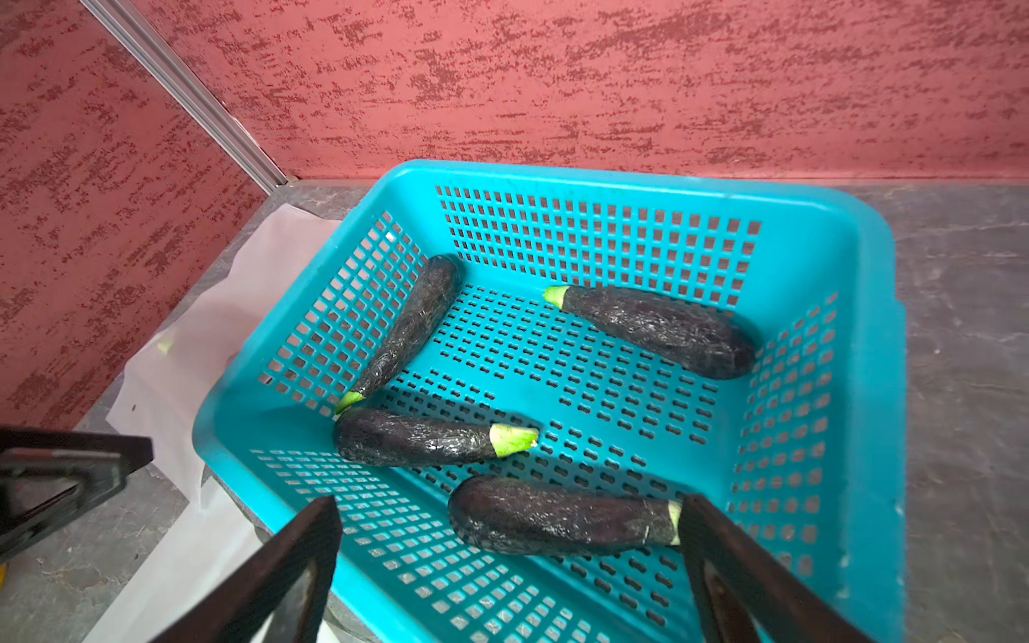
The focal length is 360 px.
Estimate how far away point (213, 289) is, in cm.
49.0
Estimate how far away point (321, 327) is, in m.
0.298
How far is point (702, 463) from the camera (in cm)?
23.2
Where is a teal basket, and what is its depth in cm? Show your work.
Position in the image: (784, 440)
Endpoints: (206, 400), (904, 405)
Apparent size = √((904 - 206)² + (405 - 400)²) = 698 px
True size ≈ 37.5 cm
Distance from the camera = focal length · true size / apparent size = 360 · 37.5 / 698 = 19.3 cm
